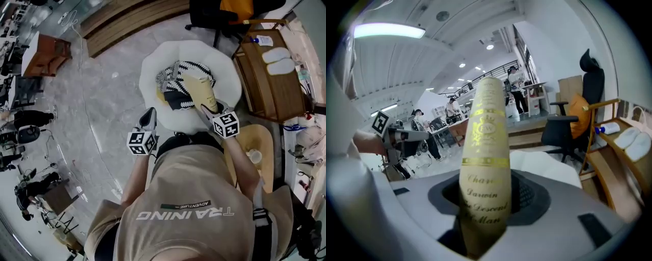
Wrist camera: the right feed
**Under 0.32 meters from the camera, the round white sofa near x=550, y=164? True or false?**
False.

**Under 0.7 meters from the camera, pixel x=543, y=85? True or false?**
False.

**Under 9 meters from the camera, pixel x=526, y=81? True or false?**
True.

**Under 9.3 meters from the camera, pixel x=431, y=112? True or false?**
True.

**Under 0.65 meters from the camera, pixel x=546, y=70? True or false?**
False.

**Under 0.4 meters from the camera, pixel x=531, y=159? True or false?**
False.

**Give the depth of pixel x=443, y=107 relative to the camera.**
5.24 meters.

